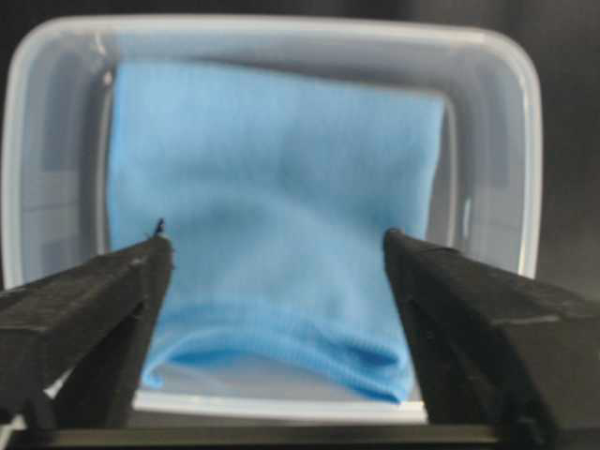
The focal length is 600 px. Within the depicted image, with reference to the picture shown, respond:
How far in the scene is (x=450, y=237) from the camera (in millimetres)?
311

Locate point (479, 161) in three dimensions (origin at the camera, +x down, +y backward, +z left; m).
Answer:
(-0.030, -0.299, -0.095)

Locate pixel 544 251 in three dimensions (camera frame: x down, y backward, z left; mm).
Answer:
(16, -304, -130)

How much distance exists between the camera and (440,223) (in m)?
0.31

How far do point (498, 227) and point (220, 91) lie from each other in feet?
0.50

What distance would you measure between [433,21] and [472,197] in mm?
90

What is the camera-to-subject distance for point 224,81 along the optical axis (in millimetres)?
271

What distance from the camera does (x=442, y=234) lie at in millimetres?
311

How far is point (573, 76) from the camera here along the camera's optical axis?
0.29 metres

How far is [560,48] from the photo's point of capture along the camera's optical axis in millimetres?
291

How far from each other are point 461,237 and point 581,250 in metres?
0.06

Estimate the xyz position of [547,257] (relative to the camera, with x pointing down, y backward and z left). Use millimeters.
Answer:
(18, -304, -132)

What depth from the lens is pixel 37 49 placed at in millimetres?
239

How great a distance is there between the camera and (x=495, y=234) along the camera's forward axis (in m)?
0.30

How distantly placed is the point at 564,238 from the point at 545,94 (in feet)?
0.24

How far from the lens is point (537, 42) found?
0.955 ft

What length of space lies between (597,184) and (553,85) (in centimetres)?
5.5
